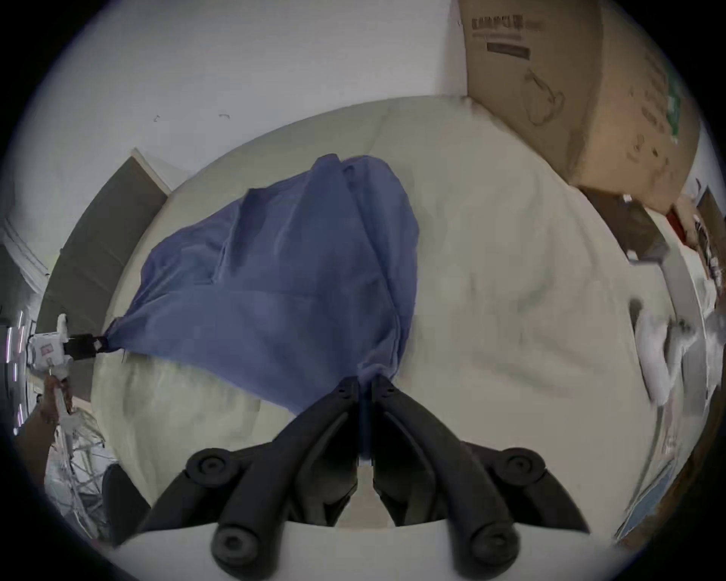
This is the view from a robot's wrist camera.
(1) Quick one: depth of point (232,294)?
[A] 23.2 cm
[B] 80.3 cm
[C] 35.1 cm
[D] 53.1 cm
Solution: [A]
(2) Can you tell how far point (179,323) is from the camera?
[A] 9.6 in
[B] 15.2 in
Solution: [A]
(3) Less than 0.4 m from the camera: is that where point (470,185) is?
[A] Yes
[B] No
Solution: [A]
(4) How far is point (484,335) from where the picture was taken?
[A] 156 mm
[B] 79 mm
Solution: [A]
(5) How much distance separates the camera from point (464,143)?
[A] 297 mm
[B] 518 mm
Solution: [A]
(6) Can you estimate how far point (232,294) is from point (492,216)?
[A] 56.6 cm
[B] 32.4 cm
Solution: [B]
